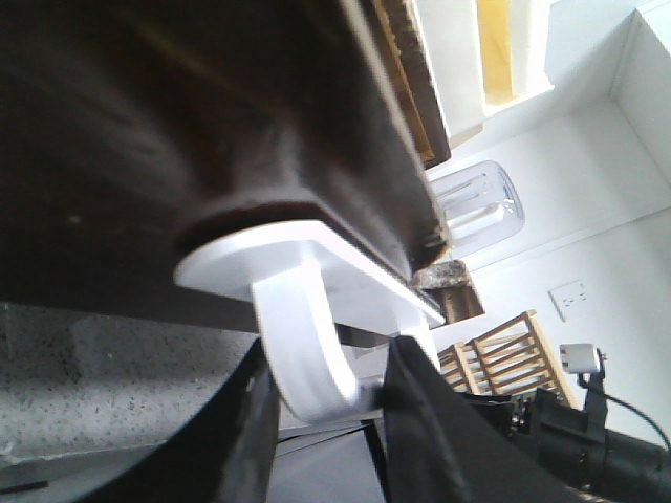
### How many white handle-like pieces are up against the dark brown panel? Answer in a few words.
Just one

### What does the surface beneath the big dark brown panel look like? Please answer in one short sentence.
It is a grey, speckled surface.

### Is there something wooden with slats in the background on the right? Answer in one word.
Yes

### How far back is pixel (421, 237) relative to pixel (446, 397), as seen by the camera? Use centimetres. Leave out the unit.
6.2

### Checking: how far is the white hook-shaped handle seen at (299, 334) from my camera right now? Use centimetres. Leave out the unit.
9.0

